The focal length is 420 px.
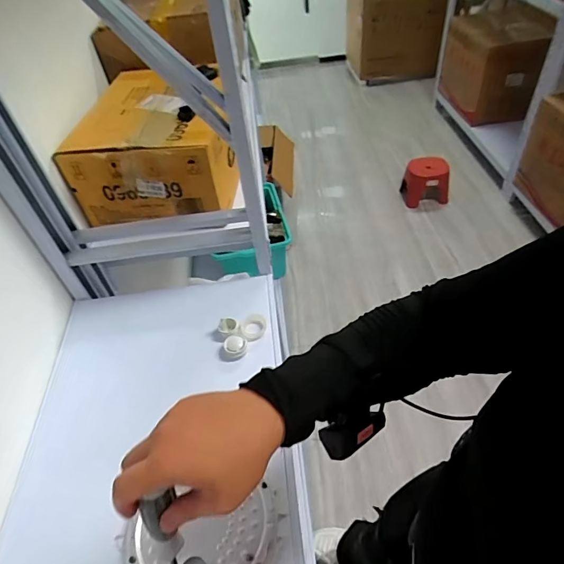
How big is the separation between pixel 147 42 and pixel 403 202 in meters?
2.295

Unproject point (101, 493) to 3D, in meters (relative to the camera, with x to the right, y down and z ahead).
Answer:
(-0.286, 0.335, 0.668)

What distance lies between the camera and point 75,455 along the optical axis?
27.94 inches

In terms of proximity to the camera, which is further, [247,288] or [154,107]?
[154,107]

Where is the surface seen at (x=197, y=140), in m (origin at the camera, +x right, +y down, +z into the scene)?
(-0.176, -0.295, 0.881)

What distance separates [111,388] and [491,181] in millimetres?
2342

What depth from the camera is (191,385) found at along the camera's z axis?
0.834m

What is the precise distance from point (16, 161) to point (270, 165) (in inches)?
82.41

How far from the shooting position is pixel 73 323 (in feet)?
2.737

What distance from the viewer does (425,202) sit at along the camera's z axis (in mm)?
2412

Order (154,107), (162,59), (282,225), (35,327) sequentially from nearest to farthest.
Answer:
(162,59)
(35,327)
(154,107)
(282,225)

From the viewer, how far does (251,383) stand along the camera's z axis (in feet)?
1.246

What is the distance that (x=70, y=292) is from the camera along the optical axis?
0.844 m

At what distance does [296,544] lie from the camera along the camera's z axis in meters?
0.543

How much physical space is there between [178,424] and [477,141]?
8.430 ft

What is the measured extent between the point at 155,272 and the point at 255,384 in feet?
4.479

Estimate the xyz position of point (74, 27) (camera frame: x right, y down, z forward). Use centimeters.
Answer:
(-56.1, -68.8, 114.0)

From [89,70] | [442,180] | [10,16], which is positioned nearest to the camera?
[10,16]

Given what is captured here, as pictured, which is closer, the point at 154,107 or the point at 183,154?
the point at 183,154

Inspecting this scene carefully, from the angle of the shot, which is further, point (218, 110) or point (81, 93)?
point (81, 93)

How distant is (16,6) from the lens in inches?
43.63

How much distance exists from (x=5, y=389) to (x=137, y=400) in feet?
0.712

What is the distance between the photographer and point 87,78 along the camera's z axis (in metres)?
1.312
